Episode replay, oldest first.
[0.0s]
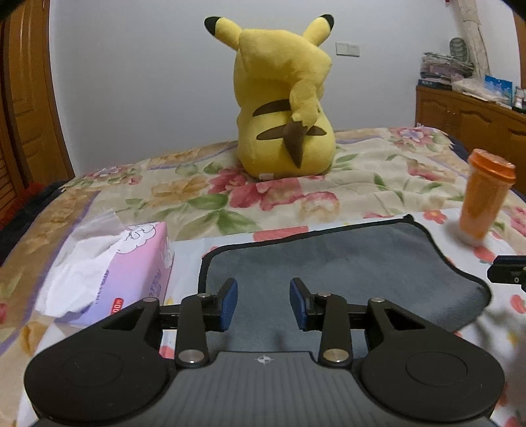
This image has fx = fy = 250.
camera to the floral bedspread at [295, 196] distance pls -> 45.9 cm
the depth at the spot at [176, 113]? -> 129.7 cm
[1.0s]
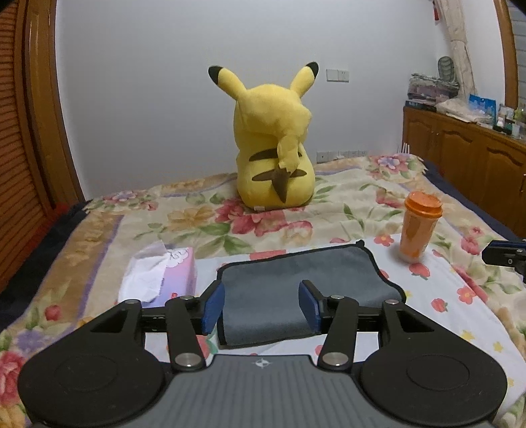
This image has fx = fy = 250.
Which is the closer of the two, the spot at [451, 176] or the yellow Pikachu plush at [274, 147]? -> the yellow Pikachu plush at [274, 147]
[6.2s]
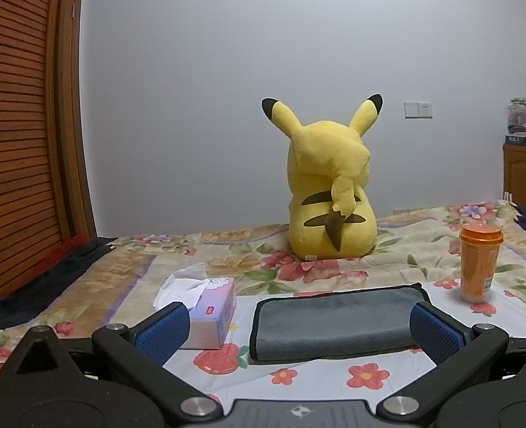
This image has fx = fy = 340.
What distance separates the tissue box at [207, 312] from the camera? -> 48.3 cm
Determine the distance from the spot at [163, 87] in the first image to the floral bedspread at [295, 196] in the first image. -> 125.9 cm
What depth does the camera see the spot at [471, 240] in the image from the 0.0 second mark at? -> 26.8 cm
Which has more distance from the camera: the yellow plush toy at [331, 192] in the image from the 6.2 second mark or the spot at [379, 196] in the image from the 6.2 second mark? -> the spot at [379, 196] in the image from the 6.2 second mark
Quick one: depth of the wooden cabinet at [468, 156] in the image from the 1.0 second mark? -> 107.7 cm
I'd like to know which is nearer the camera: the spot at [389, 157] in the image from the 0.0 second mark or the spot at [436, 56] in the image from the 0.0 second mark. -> the spot at [389, 157] in the image from the 0.0 second mark
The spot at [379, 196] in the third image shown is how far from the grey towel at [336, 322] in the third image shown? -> 146.7 cm
